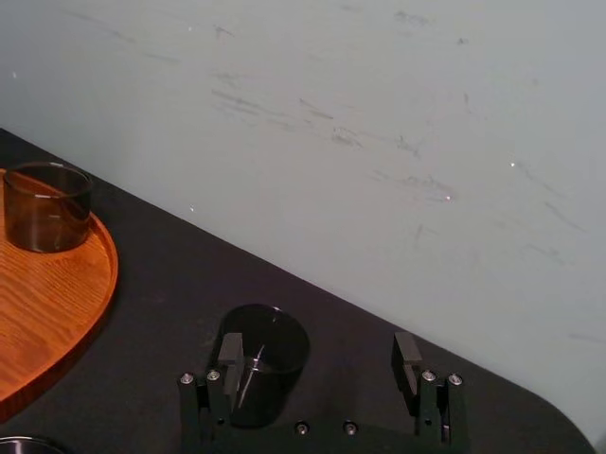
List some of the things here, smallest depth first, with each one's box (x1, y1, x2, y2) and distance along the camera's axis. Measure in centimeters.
round wooden tray: [0, 169, 118, 423]; 28.3 cm
dark glass cup: [209, 305, 311, 428]; 30.3 cm
brown glass cup: [4, 163, 93, 253]; 31.1 cm

